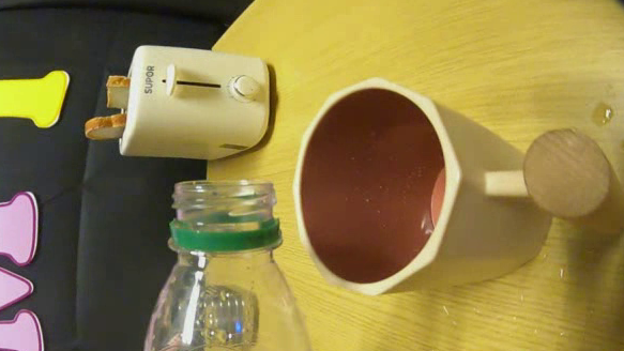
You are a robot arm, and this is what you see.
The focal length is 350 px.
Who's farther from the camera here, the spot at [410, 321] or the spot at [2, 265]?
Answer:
the spot at [2, 265]
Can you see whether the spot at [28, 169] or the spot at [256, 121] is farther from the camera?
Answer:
the spot at [28, 169]
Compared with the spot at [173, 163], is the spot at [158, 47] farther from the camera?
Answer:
nope
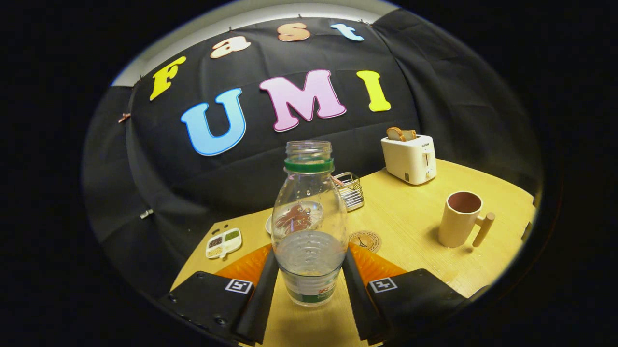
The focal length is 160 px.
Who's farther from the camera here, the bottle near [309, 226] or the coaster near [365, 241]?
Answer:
the coaster
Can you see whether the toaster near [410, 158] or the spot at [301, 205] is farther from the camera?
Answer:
the toaster near [410, 158]
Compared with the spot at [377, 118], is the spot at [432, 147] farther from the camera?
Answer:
nope
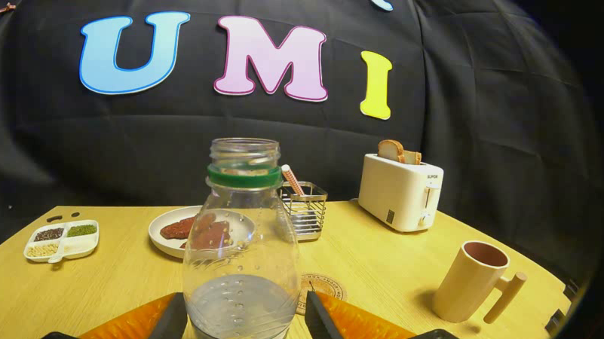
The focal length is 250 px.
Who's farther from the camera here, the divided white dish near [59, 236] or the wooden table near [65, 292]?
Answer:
the divided white dish
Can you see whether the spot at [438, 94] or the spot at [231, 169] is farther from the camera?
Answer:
the spot at [438, 94]
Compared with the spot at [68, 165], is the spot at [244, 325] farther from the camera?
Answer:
nope
